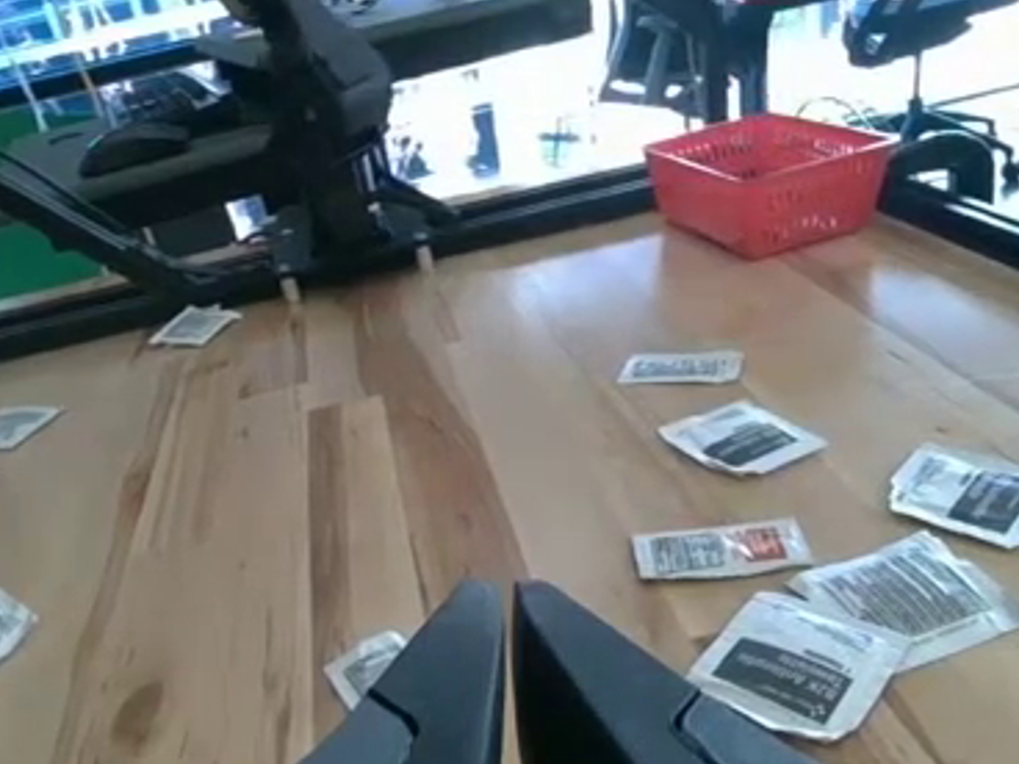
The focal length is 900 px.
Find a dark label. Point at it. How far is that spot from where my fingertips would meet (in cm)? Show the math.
Where the fingertips would meet: pixel (519, 614), depth ≈ 10.9 cm
Dark label: pixel (760, 668), depth ≈ 28.6 cm
Forward = object depth - fingertip depth = 28.6 - 10.9 = 17.7 cm
Right of the fingertips ≈ 9.4 cm
Down from the fingertips ≈ 4.7 cm
Straight-line distance = sqrt(forward^2 + right^2 + down^2) = sqrt(17.7^2 + 9.4^2 + 4.7^2) = 20.6 cm
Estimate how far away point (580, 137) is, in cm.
281.7
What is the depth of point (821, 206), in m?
0.575
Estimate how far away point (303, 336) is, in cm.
62.5
